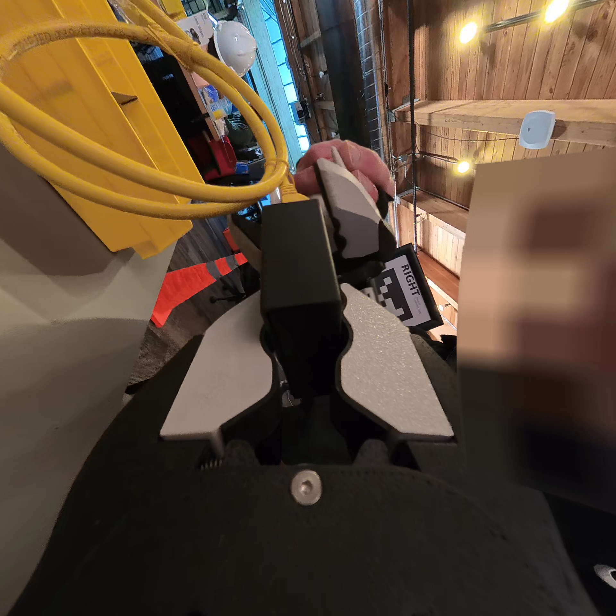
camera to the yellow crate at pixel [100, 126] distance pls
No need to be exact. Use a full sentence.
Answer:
In this image, the depth of the yellow crate at pixel [100, 126] is roughly 230 millimetres.
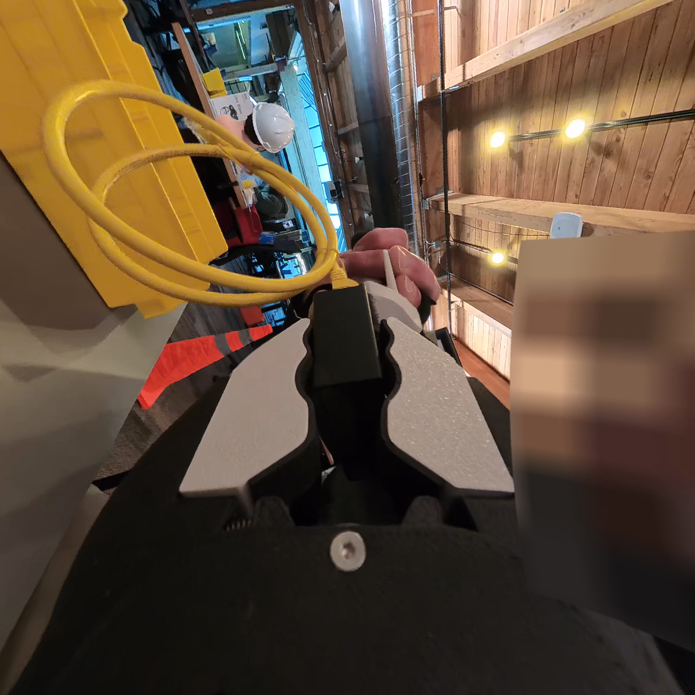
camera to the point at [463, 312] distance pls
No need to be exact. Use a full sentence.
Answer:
In this image, the depth of the point at [463, 312] is roughly 4565 millimetres.
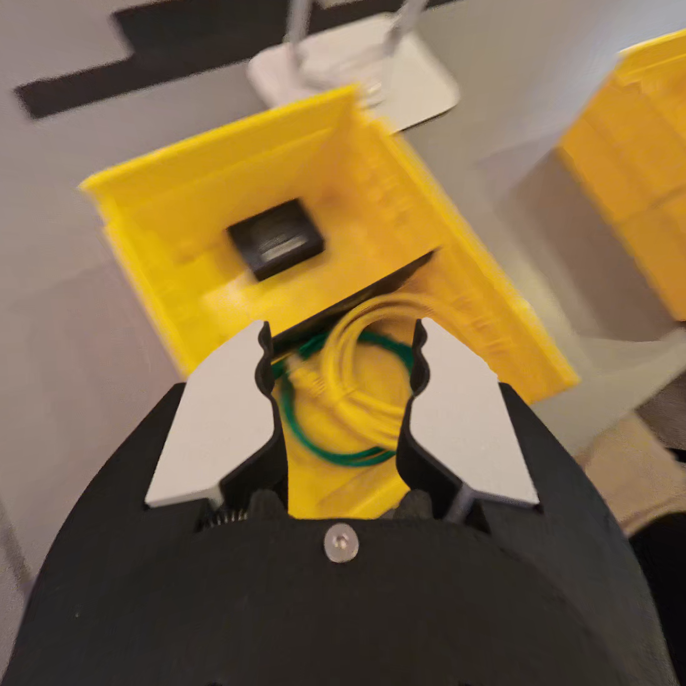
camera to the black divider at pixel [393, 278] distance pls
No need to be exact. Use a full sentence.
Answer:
In this image, the depth of the black divider at pixel [393, 278] is roughly 246 millimetres.
